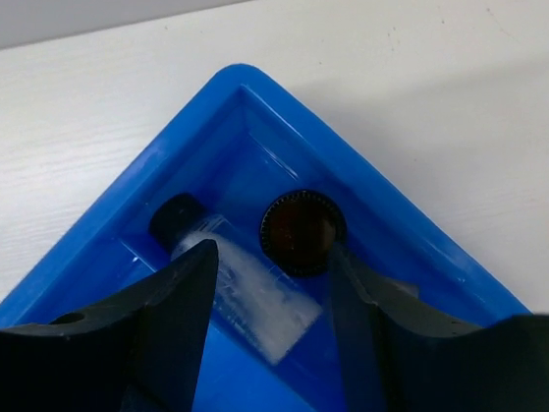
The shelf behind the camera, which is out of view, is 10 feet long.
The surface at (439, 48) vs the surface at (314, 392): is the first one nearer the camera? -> No
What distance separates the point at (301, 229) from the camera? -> From the viewpoint of this photo, the point at (301, 229) is 19.3 cm away.
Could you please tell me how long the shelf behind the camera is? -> The shelf behind the camera is 10 feet long.
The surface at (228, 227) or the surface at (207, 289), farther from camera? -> Between the surface at (228, 227) and the surface at (207, 289), the one lying at greater depth is the surface at (228, 227).
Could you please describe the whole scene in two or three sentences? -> A blue plastic bin sits on a pale surface, with two dark gripper fingers reaching in from the bottom of the view. Inside the bin are a clear container with a black cap and whitish contents, and a dark round object with a ridged rim. Something else is partly hidden behind the right finger.
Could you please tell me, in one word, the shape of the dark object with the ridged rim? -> Round
